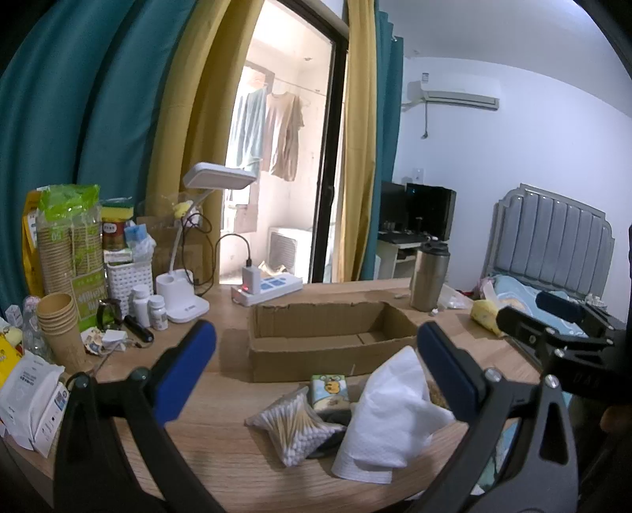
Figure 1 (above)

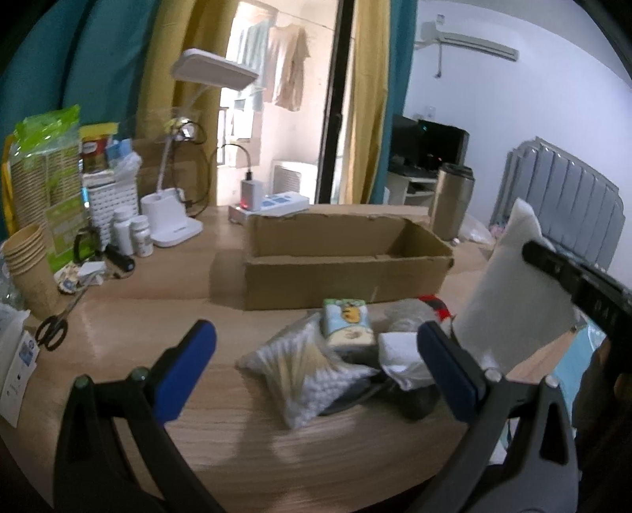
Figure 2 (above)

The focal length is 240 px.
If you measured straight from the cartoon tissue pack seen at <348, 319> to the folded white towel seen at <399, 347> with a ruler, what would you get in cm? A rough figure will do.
7
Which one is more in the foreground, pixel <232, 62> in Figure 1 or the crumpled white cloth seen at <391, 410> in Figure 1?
crumpled white cloth seen at <391, 410> in Figure 1
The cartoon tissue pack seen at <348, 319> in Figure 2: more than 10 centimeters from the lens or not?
yes
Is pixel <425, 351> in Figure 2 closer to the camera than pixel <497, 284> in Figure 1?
yes
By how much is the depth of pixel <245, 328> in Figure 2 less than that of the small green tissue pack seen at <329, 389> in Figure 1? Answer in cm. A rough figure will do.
4
